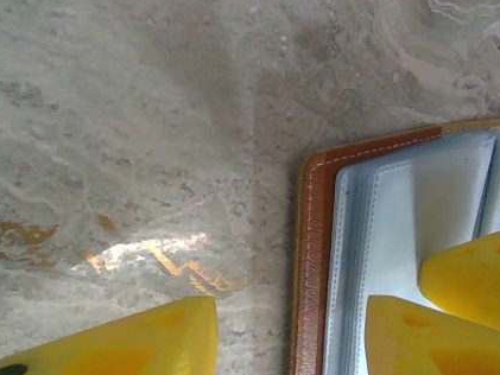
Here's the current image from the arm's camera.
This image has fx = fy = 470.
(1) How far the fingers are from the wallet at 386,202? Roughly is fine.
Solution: About 6 cm
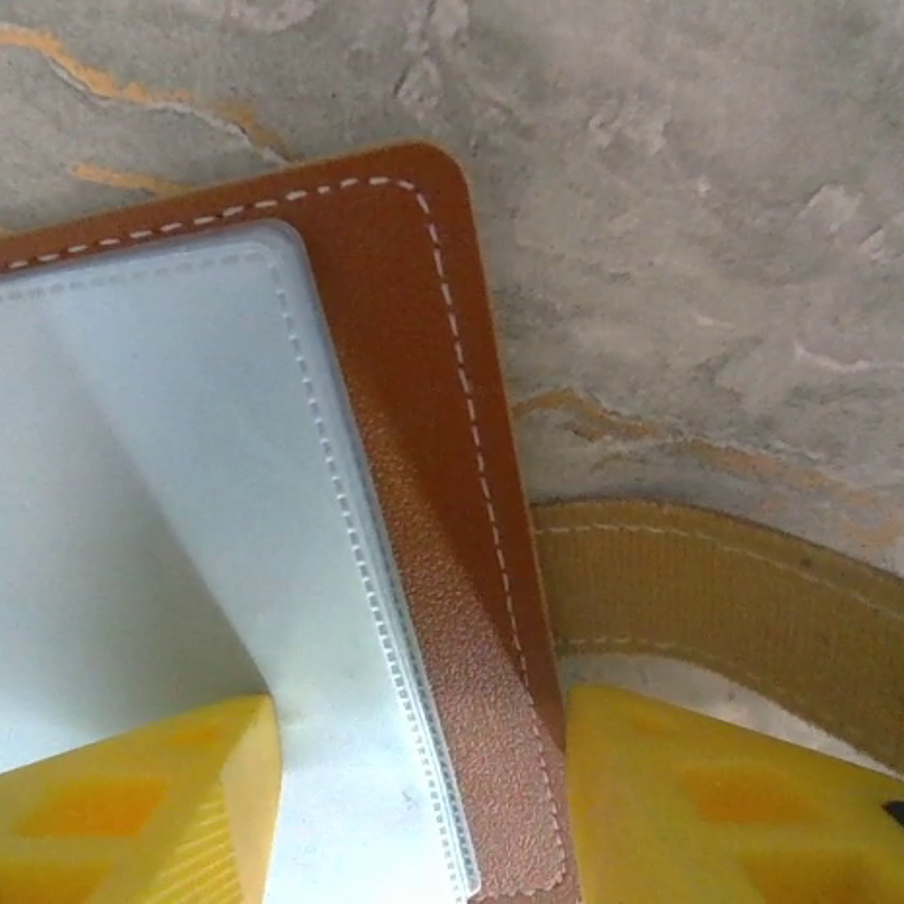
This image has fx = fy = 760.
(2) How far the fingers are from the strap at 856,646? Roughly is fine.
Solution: About 5 cm
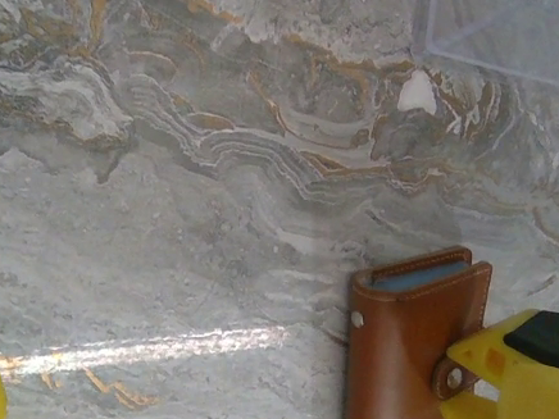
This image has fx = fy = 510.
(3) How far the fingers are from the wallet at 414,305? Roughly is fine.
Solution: About 14 cm
